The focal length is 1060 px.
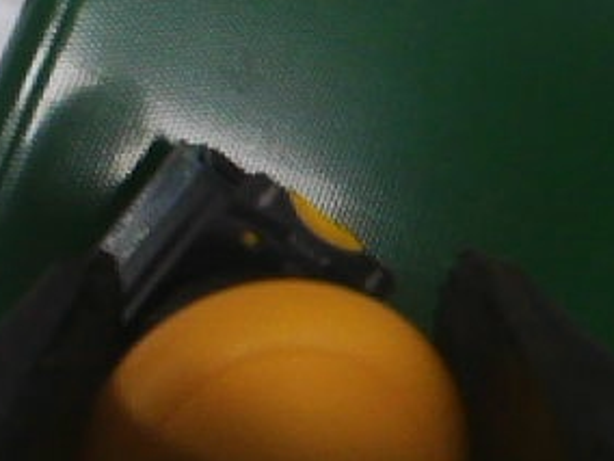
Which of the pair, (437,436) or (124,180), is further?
(124,180)

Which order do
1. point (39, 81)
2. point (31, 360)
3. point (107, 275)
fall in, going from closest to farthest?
point (31, 360), point (107, 275), point (39, 81)

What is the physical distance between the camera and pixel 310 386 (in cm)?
10.7

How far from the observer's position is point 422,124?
0.648 feet

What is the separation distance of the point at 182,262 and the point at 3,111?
62 mm

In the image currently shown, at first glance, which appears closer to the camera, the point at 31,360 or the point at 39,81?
the point at 31,360

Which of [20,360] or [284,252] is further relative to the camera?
[284,252]

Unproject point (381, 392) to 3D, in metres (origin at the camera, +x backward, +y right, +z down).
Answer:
(-0.109, 0.007, 0.016)

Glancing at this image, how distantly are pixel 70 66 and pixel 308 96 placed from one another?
4.3 centimetres

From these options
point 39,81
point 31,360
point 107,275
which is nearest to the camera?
point 31,360

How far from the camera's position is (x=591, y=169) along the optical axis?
0.206m

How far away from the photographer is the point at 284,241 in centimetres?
14.0

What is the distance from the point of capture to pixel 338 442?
0.107 m

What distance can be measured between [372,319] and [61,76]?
9.3cm

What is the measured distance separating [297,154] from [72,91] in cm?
4.2

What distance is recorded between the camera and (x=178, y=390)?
0.107 meters

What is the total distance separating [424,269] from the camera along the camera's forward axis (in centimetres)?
20.0

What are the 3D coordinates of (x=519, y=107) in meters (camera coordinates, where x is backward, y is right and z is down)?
(-0.201, 0.040, -0.023)

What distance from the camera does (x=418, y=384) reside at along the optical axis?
11.2 cm

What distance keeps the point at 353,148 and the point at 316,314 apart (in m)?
0.087

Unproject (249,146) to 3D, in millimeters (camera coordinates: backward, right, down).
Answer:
(-191, -10, -15)

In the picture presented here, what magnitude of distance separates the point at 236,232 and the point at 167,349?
0.107 feet

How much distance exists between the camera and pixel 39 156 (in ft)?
0.600
